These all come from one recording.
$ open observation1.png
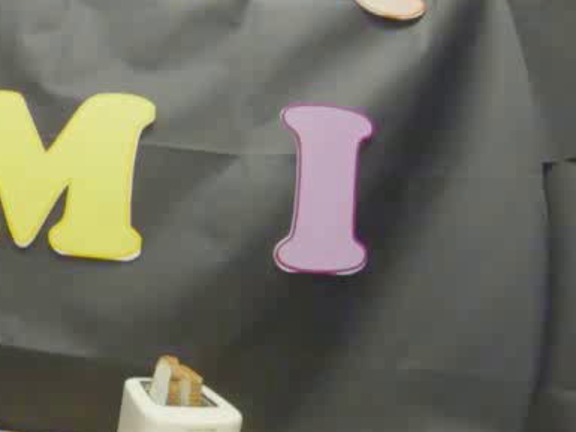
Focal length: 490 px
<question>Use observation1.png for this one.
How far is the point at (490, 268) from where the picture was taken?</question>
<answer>approximately 28.9 inches</answer>
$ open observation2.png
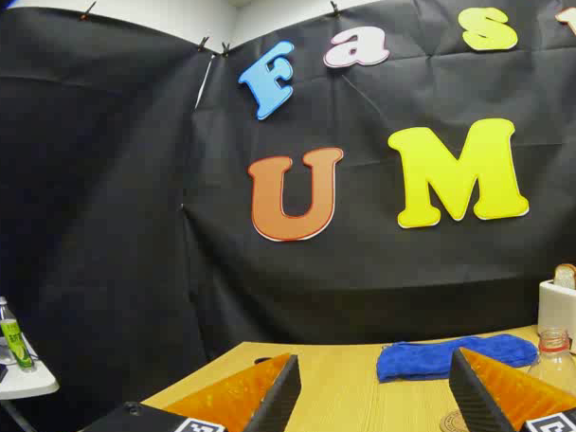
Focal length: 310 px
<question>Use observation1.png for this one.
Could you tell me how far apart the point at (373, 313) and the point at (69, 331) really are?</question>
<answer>approximately 18.4 inches</answer>
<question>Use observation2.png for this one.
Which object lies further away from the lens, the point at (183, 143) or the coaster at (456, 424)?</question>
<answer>the point at (183, 143)</answer>
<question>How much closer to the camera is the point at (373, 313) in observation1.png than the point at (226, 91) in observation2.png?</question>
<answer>14.5 inches</answer>
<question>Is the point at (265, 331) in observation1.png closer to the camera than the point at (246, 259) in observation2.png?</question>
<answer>yes</answer>
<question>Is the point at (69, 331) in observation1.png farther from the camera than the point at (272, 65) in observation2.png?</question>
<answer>no</answer>
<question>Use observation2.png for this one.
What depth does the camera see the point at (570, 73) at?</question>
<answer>approximately 19.7 inches</answer>
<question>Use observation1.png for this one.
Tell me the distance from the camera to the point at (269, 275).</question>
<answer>approximately 28.4 inches</answer>
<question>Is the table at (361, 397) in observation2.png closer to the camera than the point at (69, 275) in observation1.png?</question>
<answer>yes</answer>
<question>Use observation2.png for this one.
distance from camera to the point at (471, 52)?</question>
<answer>approximately 26.4 inches</answer>
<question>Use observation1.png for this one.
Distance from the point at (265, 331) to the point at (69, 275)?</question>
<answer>approximately 12.5 inches</answer>
